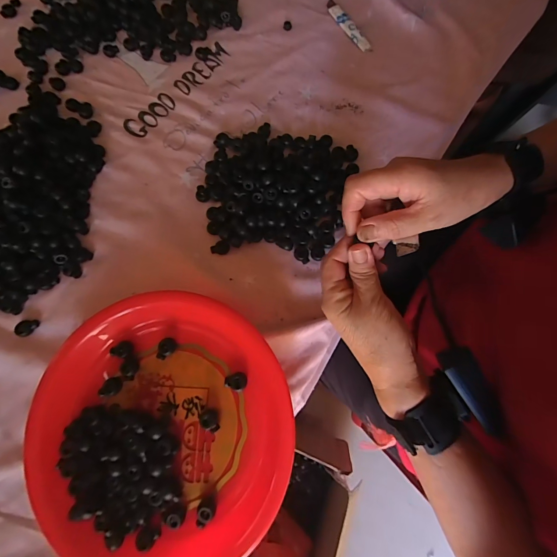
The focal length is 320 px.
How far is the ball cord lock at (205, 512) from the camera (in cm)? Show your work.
Edge pixels: (210, 493), (201, 527)
Actual span ≈ 3.4 cm
Apparent span = √((210 − 201)² + (527 − 493)²) = 35 px
Depth = focal length × actual span ÷ apparent span = 320 × 3.4 ÷ 35 = 31.1 cm
